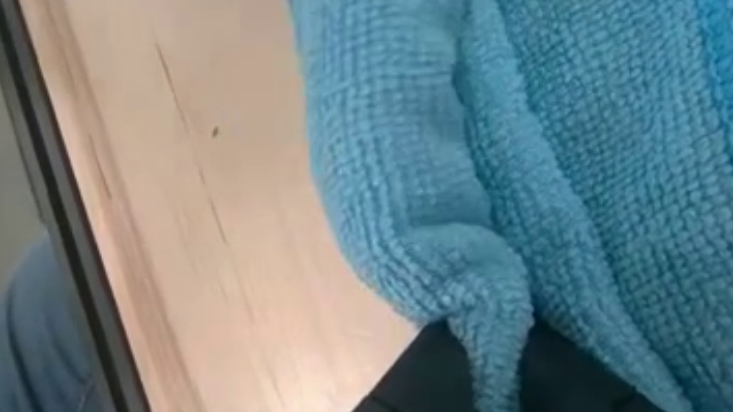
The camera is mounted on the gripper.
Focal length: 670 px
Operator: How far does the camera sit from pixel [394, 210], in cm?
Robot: 10.4 centimetres
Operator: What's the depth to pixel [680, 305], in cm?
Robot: 10.2 centimetres
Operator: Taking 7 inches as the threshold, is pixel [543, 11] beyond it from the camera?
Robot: nope
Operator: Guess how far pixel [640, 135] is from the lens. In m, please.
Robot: 0.108 metres
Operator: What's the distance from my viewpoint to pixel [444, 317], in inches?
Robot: 4.0 inches
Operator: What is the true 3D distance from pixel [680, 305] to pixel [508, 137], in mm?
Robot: 39 millimetres
